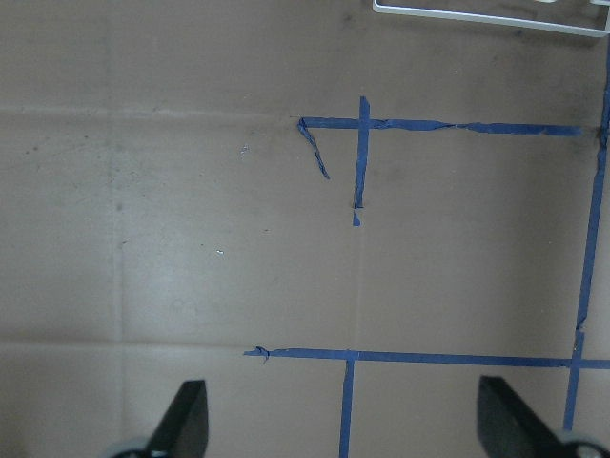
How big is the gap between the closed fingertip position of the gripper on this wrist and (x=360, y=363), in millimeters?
328

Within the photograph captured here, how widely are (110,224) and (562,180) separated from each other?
1.516 ft

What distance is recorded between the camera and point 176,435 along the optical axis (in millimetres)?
113

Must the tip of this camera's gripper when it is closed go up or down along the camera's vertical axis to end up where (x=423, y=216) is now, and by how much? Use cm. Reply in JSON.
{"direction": "up", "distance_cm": 7.1}

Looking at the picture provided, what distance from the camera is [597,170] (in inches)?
17.46

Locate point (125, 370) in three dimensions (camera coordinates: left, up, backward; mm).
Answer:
(196, -153, -478)

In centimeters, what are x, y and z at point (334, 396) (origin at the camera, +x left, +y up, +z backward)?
(-2.9, -18.1, -47.9)

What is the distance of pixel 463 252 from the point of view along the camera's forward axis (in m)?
0.456

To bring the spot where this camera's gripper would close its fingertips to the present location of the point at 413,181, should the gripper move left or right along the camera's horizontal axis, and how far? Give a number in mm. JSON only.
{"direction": "right", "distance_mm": 95}

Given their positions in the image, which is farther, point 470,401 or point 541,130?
point 470,401

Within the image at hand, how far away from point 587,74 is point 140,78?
0.438 m

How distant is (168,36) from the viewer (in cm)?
43.1

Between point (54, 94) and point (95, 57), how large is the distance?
5.6cm

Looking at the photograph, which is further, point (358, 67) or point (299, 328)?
point (299, 328)

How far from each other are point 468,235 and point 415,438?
0.752ft

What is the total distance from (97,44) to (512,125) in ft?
1.362

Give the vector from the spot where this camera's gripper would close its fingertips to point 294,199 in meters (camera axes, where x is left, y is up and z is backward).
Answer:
(0.025, 0.087, -0.291)

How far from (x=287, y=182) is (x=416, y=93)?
0.155 m

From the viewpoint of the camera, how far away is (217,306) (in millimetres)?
467

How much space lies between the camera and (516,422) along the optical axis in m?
0.118

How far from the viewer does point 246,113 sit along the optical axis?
44.0cm

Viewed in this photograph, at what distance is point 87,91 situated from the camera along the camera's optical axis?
438 mm

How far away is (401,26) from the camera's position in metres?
0.427

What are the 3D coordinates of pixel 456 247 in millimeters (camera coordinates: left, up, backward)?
(-153, -19, -456)

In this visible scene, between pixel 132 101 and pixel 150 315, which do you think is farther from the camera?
pixel 150 315
